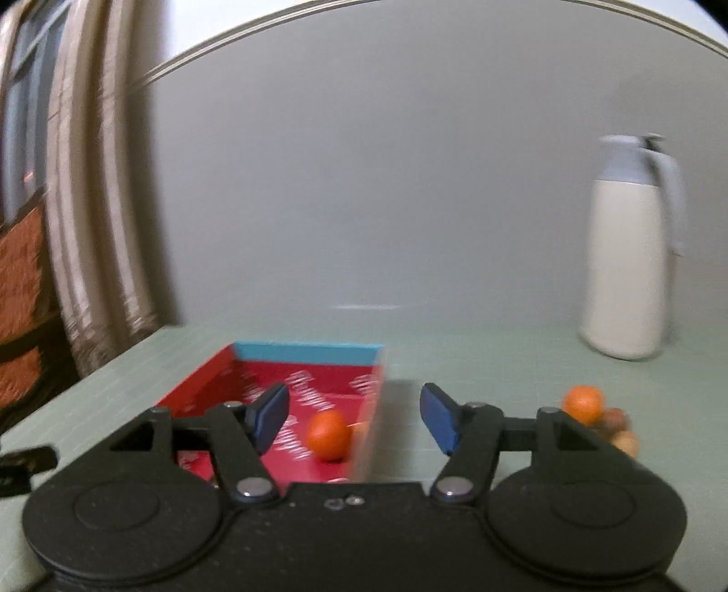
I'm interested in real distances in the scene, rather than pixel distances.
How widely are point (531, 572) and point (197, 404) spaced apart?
0.977 feet

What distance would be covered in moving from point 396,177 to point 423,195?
0.149 feet

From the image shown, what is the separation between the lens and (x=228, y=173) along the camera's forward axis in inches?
19.89

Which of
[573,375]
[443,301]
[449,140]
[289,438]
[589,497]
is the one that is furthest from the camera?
[443,301]

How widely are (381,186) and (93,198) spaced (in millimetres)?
550

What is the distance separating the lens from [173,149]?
1.685 feet

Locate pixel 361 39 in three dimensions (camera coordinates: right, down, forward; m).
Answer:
(0.005, -0.405, 0.382)

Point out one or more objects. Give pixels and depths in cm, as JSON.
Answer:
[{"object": "white thermos jug", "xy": [629, 269], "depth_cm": 28.1}]

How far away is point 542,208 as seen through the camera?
1.329 feet

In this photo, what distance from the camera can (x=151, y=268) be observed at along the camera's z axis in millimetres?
609

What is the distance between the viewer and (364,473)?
211mm

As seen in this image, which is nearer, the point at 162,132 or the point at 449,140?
the point at 449,140

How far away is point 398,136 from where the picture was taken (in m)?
0.426

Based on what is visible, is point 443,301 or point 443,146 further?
point 443,301

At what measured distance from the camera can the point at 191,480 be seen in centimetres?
5.4

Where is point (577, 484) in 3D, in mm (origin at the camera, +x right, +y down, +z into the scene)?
(44, 35, 50)

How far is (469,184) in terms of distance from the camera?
16.67 inches

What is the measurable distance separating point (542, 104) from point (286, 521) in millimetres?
521
